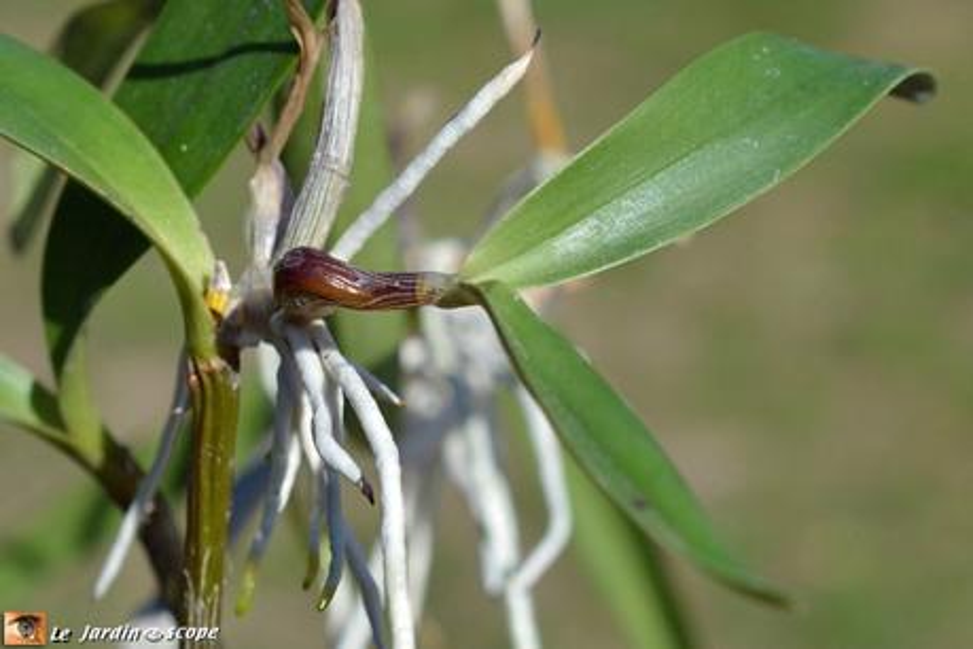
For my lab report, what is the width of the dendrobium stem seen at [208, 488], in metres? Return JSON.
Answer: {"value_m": 0.004}
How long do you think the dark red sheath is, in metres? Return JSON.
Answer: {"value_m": 0.017}
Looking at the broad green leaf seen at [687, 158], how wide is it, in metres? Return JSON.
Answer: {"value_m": 0.014}
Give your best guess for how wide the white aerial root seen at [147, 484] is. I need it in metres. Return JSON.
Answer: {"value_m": 0.002}
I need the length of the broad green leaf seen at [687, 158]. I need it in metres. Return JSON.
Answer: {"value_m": 0.051}
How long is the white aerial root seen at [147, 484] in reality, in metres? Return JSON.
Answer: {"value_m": 0.029}
